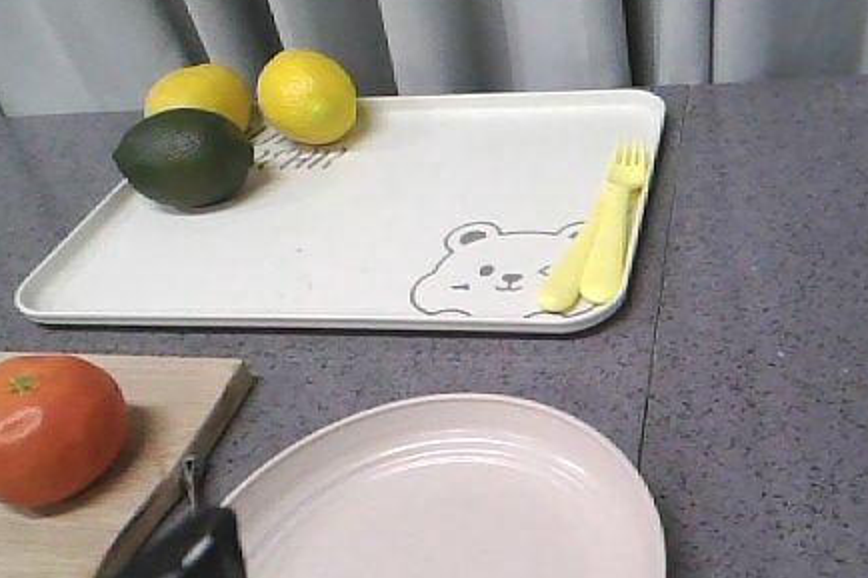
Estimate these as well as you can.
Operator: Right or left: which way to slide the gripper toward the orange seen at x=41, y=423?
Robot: Left.
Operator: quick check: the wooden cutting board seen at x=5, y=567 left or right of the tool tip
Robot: Left.
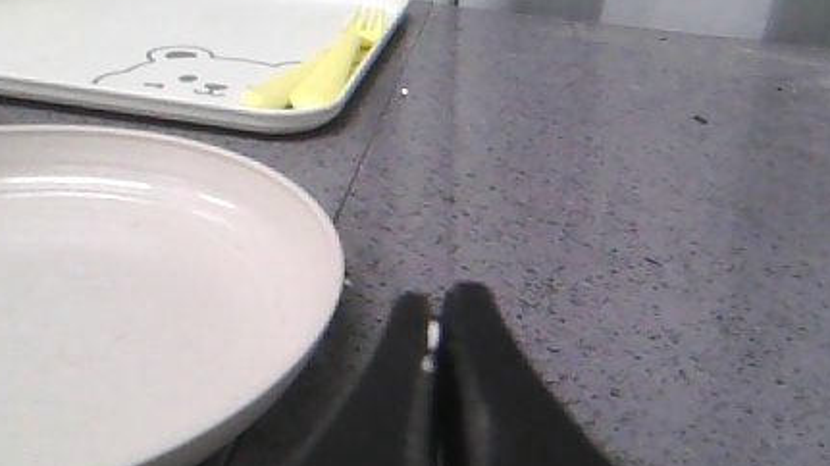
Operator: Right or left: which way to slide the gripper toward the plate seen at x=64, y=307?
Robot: Left.
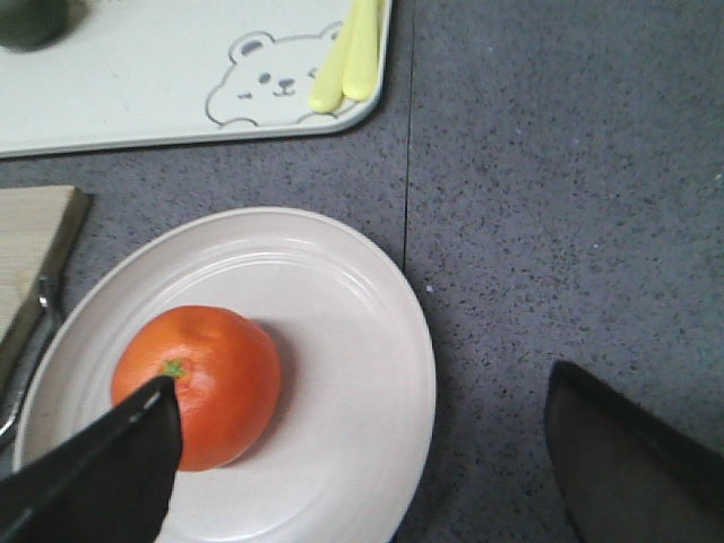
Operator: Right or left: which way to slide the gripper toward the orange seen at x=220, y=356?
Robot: Left.
